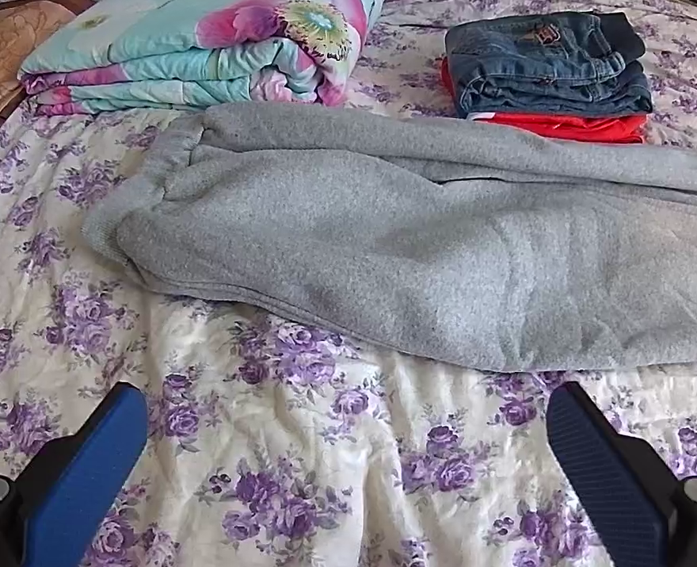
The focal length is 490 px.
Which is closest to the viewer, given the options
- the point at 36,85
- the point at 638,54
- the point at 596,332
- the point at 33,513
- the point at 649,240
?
the point at 33,513

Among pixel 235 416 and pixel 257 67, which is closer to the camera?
pixel 235 416

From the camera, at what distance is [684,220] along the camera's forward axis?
0.353m

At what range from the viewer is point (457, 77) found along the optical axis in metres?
0.466

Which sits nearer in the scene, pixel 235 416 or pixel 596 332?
pixel 235 416

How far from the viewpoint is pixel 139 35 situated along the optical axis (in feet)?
1.559

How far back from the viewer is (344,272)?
283 millimetres

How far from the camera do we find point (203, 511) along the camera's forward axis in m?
0.209

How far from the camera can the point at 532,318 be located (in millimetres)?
304

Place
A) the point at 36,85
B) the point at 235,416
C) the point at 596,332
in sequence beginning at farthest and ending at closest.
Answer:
1. the point at 36,85
2. the point at 596,332
3. the point at 235,416

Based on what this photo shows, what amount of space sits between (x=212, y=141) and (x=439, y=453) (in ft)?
0.984

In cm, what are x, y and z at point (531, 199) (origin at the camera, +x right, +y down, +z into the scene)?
(15.1, -6.8, 37.7)

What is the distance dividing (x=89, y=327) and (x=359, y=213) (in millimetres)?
214

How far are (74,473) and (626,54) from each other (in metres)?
0.571

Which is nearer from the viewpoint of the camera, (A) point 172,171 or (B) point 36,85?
(A) point 172,171

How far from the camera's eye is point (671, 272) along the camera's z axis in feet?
1.039

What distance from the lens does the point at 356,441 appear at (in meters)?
0.249

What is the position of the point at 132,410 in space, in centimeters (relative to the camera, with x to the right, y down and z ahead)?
(-5.0, 3.0, 10.2)

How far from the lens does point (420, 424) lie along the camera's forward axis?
262 millimetres

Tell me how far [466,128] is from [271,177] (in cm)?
17.0

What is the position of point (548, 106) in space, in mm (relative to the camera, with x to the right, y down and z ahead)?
(217, -188, 469)

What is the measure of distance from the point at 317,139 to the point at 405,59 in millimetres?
341

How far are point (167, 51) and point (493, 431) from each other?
19.70 inches
